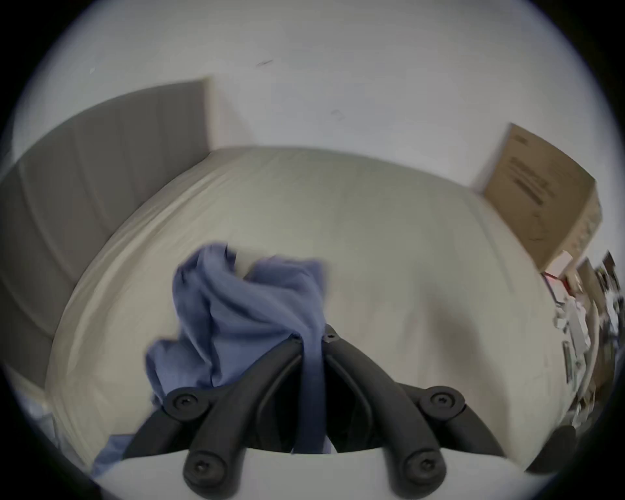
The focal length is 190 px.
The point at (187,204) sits 40.3 cm from the camera.
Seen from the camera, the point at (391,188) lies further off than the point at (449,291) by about 27.3 cm.
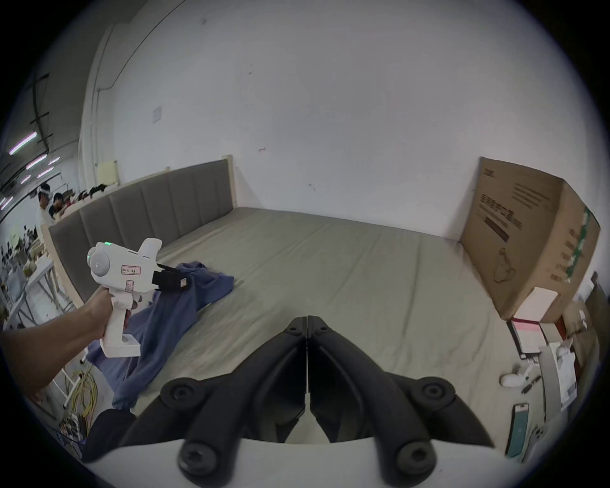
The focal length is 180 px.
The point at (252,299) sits 48.2 cm from the camera.
